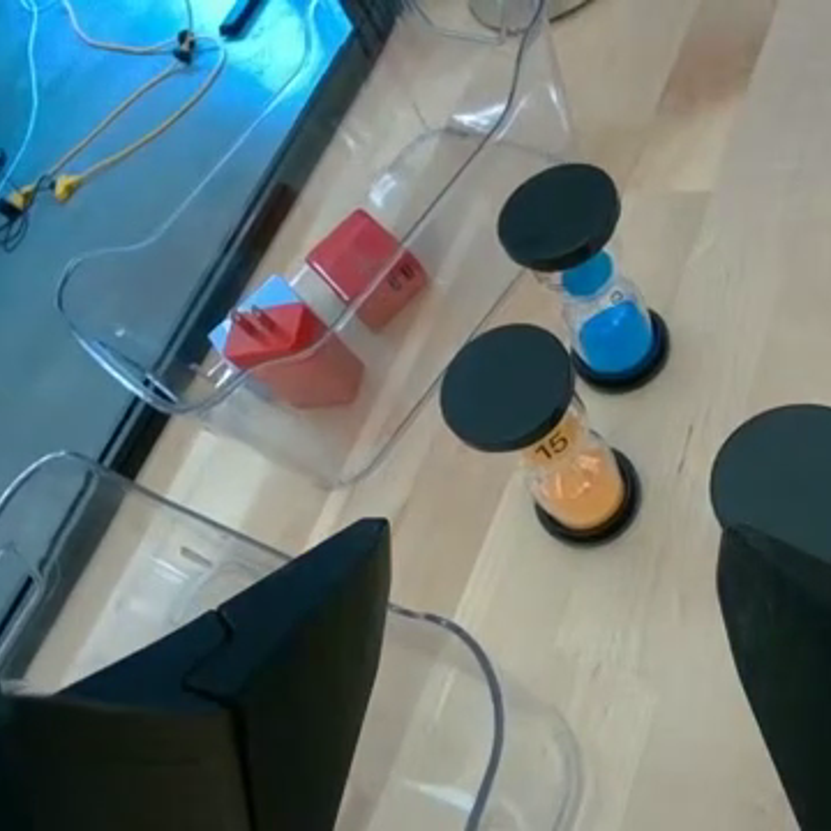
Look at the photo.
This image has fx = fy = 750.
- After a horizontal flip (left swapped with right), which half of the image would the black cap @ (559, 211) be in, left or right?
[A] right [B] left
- [B]
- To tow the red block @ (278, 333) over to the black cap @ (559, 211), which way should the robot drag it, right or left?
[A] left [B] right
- [B]
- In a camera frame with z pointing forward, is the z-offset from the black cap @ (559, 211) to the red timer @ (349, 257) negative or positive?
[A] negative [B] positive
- [B]
